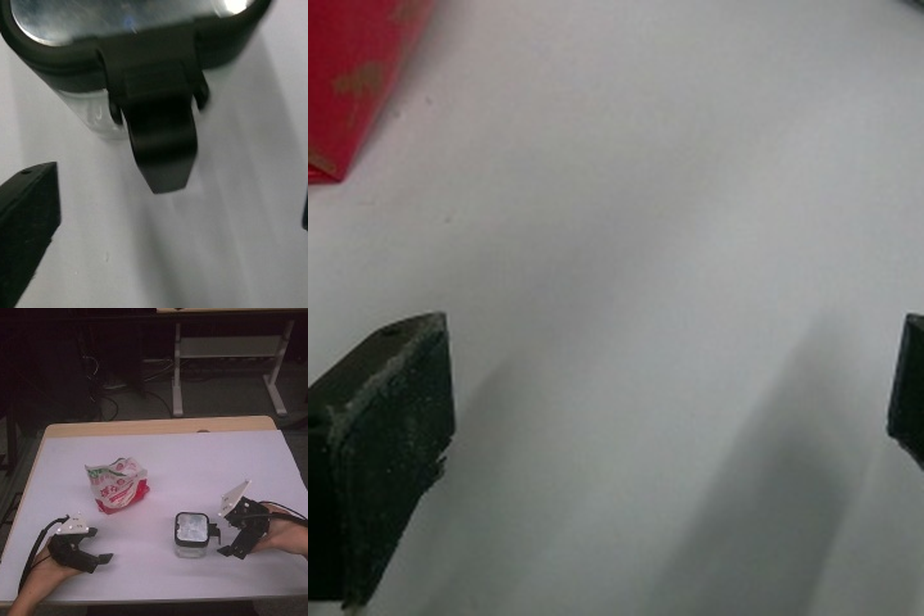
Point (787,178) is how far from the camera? Roughly 0.144 m from the viewpoint.
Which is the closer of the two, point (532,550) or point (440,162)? Point (532,550) is nearer.
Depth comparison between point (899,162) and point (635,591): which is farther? Point (899,162) sits farther back.
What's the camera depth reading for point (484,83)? It's roughly 0.148 m from the lens.
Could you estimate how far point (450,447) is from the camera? 0.105 m, roughly.
